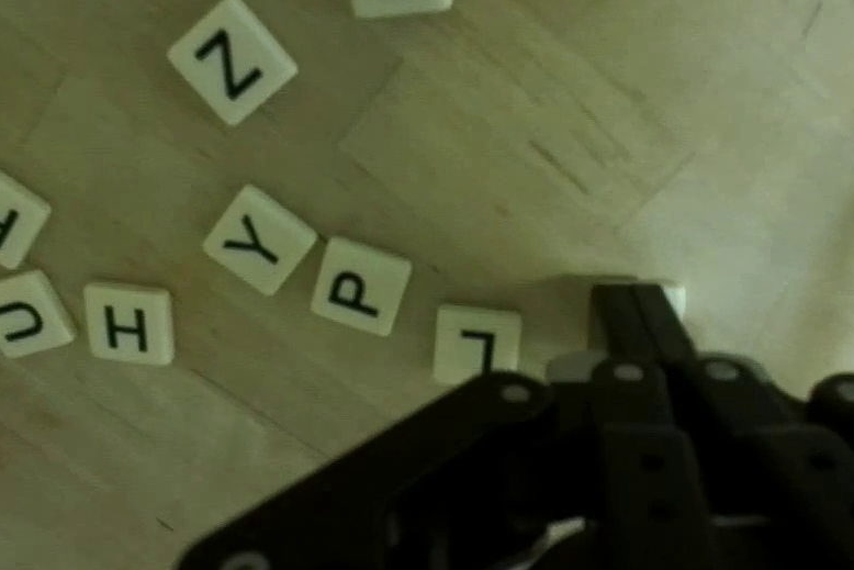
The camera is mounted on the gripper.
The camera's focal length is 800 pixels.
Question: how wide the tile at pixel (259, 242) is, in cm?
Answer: Close to 1.9 cm.

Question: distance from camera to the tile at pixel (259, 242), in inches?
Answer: Depth: 6.8 in.

